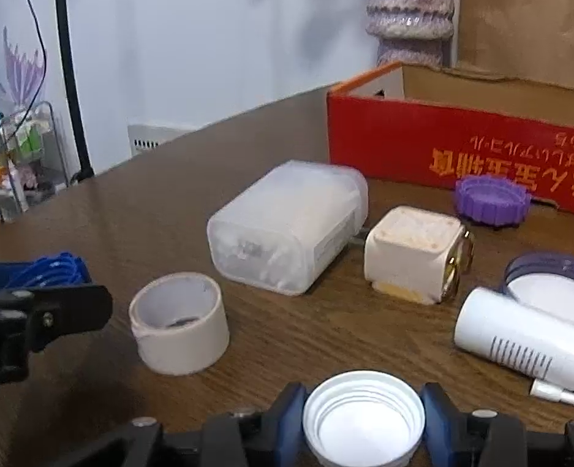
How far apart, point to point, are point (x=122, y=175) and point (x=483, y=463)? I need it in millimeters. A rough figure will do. 442 millimetres
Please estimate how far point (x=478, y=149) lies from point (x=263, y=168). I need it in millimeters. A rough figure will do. 193 millimetres
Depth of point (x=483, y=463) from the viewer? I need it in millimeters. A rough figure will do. 66 millimetres
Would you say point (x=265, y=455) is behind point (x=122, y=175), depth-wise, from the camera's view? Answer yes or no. no
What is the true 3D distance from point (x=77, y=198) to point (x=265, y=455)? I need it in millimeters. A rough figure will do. 387 millimetres
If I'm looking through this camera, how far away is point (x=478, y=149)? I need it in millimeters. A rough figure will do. 320 millimetres
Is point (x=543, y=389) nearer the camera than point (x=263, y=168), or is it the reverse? point (x=543, y=389)
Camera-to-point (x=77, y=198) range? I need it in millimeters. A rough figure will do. 408 millimetres
